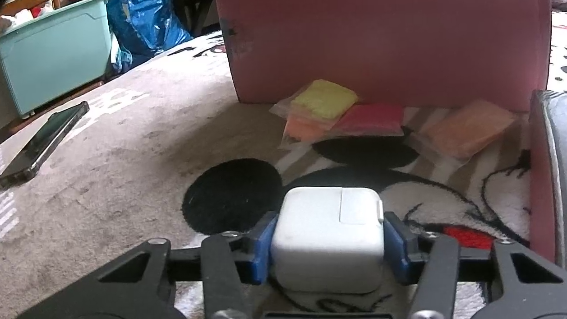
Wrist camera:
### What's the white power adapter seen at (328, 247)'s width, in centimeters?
Around 3.6 cm

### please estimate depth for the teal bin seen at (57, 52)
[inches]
Around 31.9 in

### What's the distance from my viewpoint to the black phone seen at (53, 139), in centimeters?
Around 28.3 cm

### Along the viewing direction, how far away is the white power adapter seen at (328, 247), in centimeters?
Around 10.4 cm

